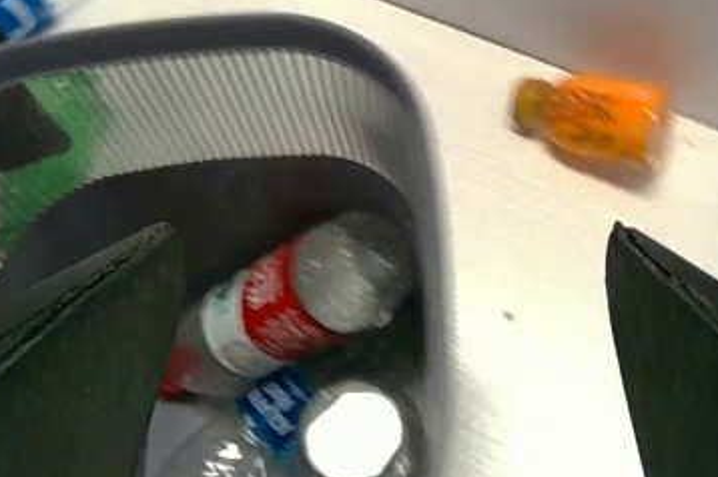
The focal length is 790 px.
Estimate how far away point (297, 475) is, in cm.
50.3
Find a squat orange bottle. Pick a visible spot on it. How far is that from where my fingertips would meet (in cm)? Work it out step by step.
Where the fingertips would meet: at (394, 243), depth ~ 14.9 cm
Squat orange bottle: at (594, 117), depth ~ 57.8 cm
Forward = object depth - fingertip depth = 57.8 - 14.9 = 42.9 cm
Right of the fingertips ~ 12.9 cm
Down from the fingertips ~ -4.5 cm
Total distance = sqrt(forward**2 + right**2 + down**2) = sqrt(42.9**2 + 12.9**2 + (-4.5)**2) = 45.0 cm
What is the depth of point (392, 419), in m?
0.414
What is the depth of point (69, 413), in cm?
10.4
